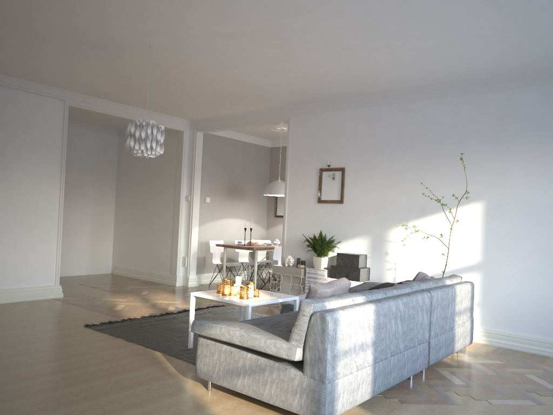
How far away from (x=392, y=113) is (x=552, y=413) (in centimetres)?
369

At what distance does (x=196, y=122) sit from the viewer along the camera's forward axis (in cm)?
800

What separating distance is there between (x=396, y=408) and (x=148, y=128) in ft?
10.2

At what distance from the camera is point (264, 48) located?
4470 mm

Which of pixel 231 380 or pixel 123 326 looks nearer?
pixel 231 380

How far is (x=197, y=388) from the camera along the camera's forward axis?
10.9 feet

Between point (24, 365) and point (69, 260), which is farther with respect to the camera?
point (69, 260)

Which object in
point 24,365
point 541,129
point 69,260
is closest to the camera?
point 24,365

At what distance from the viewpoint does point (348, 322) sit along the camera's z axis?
2.78m

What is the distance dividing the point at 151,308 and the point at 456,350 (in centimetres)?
363

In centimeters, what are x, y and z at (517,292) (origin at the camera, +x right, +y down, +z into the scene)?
(244, 79, 486)

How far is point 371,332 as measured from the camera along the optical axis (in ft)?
9.88

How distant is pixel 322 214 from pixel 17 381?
410 cm

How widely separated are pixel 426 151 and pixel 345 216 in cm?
130

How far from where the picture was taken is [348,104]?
6.16 metres

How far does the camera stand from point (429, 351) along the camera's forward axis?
3772 millimetres

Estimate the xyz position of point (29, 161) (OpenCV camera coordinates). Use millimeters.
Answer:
(-3172, -690, 6148)

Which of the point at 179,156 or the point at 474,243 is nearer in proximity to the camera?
the point at 474,243

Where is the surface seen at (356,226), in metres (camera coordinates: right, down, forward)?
(1.01, 0.15, 6.07)

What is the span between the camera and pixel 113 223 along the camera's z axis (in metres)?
9.31

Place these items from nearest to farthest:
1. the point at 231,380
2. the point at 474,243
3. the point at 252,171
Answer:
the point at 231,380 → the point at 474,243 → the point at 252,171

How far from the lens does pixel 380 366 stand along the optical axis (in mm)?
3121

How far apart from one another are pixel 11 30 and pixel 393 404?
4.48 meters
